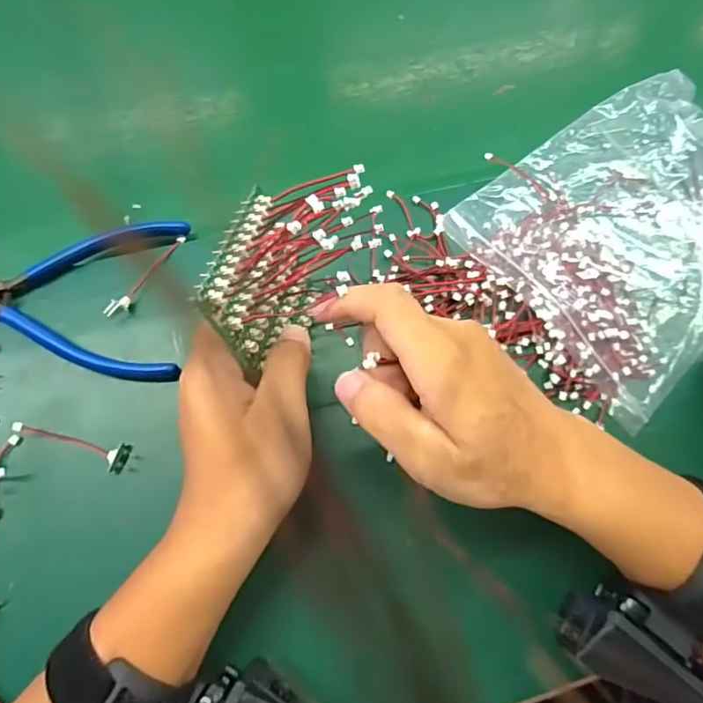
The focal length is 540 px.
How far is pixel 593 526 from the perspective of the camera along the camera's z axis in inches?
9.42

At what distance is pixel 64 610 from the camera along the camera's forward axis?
31.2 centimetres

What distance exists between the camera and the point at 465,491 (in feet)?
0.77

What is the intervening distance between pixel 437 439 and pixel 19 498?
0.24 meters

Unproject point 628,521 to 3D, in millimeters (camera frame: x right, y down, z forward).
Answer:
(119, 71, 235)

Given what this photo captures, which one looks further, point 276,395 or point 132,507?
point 132,507

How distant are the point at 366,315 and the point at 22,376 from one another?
0.718 feet

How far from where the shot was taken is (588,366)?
12.66 inches

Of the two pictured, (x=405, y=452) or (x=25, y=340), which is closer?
(x=405, y=452)

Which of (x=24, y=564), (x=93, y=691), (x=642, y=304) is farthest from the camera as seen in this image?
(x=642, y=304)

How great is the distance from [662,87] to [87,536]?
485 mm

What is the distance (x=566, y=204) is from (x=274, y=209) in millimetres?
205

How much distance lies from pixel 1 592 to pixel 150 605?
4.61 inches

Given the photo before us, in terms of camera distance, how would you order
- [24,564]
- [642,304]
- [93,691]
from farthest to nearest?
1. [642,304]
2. [24,564]
3. [93,691]

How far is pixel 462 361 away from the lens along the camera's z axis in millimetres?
226

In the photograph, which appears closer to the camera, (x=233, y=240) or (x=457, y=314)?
(x=233, y=240)

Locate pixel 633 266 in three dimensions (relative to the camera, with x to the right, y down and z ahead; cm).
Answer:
(19.3, -5.9, 35.2)

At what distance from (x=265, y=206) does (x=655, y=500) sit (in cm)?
23.1

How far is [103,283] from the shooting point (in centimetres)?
34.7

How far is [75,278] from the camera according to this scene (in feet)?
1.13

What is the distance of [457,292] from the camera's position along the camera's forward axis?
329 millimetres

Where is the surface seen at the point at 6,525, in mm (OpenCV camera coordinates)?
(-181, 89, 309)

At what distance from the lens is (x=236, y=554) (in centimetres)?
24.9
